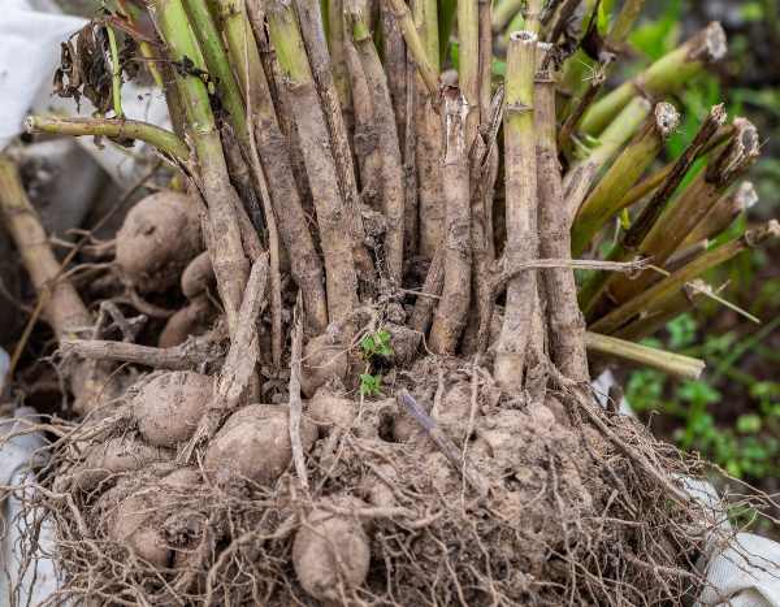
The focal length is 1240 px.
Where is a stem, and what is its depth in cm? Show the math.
Pixel: (518, 208)
Edges: (515, 387), (523, 31)
Size in pixels = sqrt((523 - 515)**2 + (387 - 31)**2) = 356 px
Physical size ~ 19.8 cm
Distance from the camera = focal length * physical size / size in pixels = 1240 * 19.8 / 356 = 69.0 cm
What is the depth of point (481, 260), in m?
0.715
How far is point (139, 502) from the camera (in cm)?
67.0
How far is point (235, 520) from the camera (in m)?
0.649
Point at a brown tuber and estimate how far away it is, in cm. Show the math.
Pixel: (255, 445)
Edges: (204, 467), (310, 421)
Size in pixels = sqrt((310 - 204)**2 + (467 - 421)**2) = 116 px
Physical size ~ 6.1 cm
Distance from the camera = focal length * physical size / size in pixels = 1240 * 6.1 / 116 = 65.2 cm
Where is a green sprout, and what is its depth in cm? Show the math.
Pixel: (369, 356)
Edges: (368, 395), (378, 329)
Size in pixels = sqrt((378 - 368)**2 + (395 - 329)**2) = 67 px
Physical size ~ 3.8 cm
Distance from the camera = focal length * physical size / size in pixels = 1240 * 3.8 / 67 = 70.3 cm
